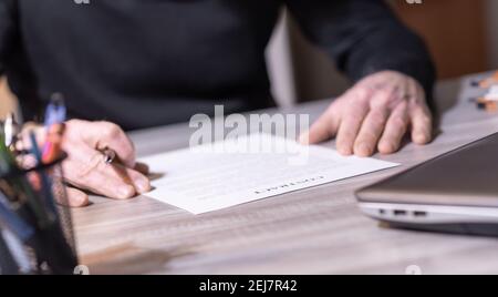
the pen near 54,127 distance to camera: 75.1 centimetres
the white document distance to camera: 102.1 centimetres
the surface at 138,221 distance to camera: 91.8 centimetres
the surface at 178,229 distance to camera: 87.8 centimetres
the surface at 379,16 distance to camera: 139.8 centimetres
the surface at 95,90 distance to camera: 144.7 centimetres
true distance the white document near 247,172 to the pen near 54,127: 31.2 centimetres
